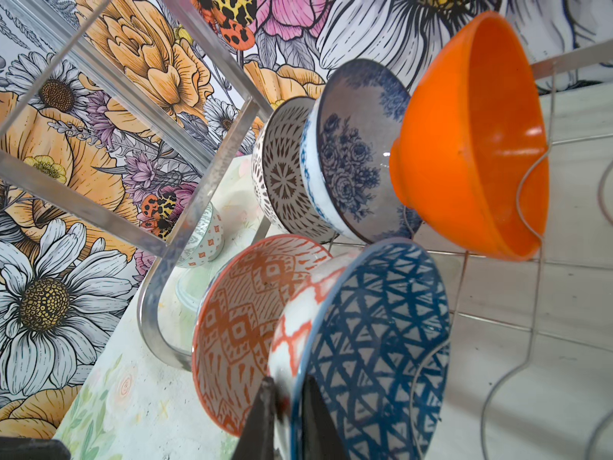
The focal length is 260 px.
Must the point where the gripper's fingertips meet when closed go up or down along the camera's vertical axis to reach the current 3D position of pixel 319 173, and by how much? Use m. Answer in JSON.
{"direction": "up", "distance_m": 0.084}

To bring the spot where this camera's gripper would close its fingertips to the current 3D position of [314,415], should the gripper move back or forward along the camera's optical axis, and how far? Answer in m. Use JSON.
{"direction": "back", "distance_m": 0.022}

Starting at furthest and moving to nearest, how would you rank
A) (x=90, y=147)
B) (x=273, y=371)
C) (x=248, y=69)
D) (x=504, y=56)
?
(x=90, y=147)
(x=248, y=69)
(x=504, y=56)
(x=273, y=371)

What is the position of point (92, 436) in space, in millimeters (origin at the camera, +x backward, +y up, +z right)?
(-390, -326, -361)

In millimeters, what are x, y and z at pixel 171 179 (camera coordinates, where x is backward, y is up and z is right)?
(-662, 123, -358)

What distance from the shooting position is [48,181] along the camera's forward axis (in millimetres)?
142

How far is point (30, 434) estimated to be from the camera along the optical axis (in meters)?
0.48

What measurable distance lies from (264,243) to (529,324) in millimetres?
179

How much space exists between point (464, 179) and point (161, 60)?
0.55 metres

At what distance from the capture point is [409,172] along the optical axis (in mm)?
136

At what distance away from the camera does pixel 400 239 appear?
0.12 metres

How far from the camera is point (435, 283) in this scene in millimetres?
146

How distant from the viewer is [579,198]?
19.7 cm

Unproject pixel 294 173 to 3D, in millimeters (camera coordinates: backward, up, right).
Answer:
(-201, 40, -10)

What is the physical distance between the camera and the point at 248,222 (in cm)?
42.9

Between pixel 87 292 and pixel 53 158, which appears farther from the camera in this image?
pixel 87 292

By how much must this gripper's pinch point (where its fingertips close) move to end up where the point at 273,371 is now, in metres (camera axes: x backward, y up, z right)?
(-0.001, 0.006, -0.004)

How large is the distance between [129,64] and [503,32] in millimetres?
623

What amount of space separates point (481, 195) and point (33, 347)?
77.4cm

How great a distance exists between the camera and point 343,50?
31.3 centimetres

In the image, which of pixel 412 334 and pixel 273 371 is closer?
pixel 273 371

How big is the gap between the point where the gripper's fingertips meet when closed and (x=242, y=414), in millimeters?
81

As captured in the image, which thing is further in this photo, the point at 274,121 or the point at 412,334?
the point at 274,121

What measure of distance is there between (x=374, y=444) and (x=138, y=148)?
0.70m

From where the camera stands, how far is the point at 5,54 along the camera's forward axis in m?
0.44

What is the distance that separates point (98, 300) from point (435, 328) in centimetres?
69.9

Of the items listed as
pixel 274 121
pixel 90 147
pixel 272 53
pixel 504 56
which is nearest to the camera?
pixel 504 56
